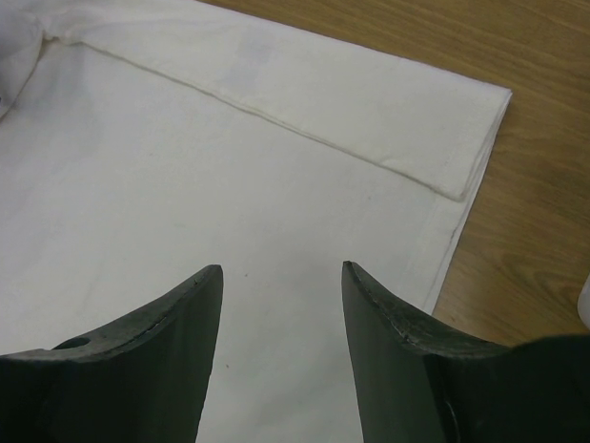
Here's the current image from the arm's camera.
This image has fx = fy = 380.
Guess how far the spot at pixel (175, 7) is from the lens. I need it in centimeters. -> approximately 33.7 cm
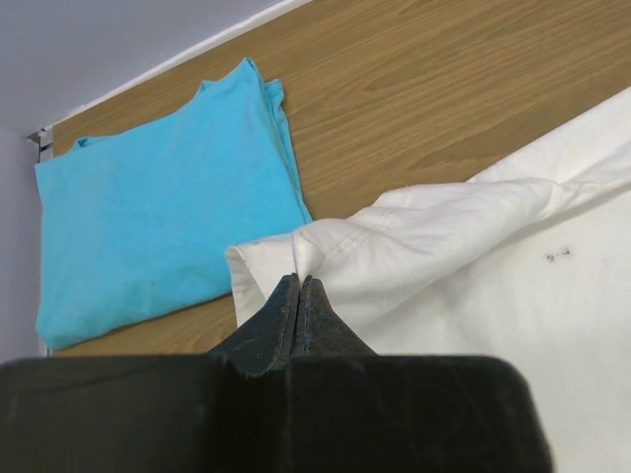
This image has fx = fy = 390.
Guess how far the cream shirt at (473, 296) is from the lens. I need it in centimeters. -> approximately 26.2 cm
